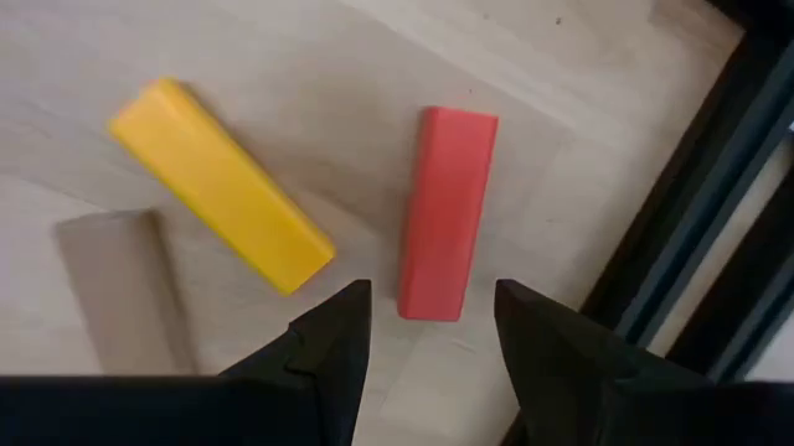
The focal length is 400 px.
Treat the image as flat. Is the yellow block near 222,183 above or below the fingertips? The yellow block near 222,183 appears above the fingertips in the image.
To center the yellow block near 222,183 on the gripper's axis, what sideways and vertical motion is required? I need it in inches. The gripper should go 2.6in left and 0.9in up.
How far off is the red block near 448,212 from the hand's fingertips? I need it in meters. The red block near 448,212 is 0.038m away.
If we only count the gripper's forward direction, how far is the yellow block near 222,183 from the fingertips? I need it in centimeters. 2.7cm or so.
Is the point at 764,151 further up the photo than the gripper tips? Yes.
